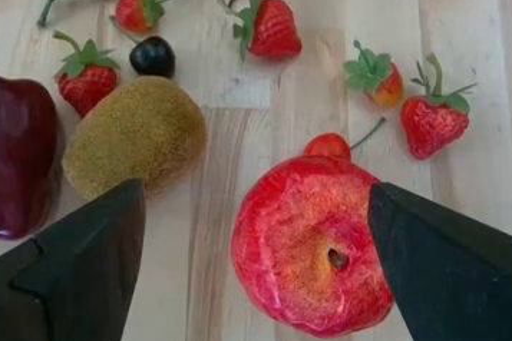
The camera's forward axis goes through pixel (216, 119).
What is the vector from the point where the gripper's fingertips close together to the brown kiwi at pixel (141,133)? Camera axes: x forward, y right, z down. Unit: cm. Answer: (10.2, -4.4, -1.2)
